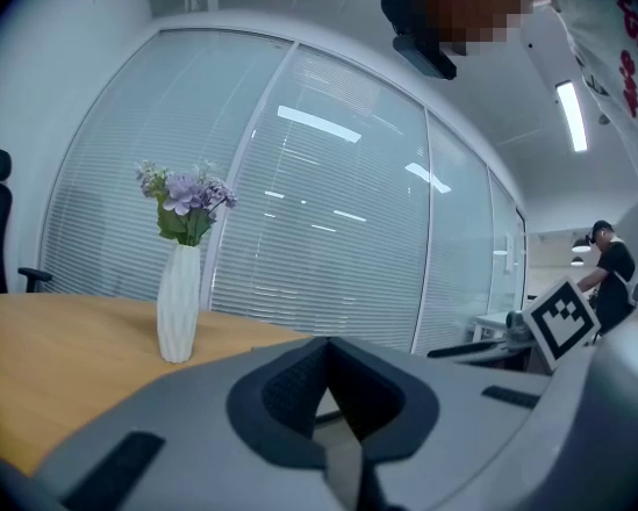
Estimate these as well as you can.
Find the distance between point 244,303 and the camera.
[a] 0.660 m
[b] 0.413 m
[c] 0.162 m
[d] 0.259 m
a
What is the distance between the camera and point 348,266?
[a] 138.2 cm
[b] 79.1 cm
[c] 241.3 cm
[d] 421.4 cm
b
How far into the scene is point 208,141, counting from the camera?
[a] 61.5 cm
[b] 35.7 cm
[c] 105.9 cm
a
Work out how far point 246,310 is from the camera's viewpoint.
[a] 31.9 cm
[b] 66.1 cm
b
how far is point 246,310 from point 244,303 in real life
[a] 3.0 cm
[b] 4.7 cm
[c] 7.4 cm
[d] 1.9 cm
a
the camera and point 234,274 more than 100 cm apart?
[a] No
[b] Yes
a
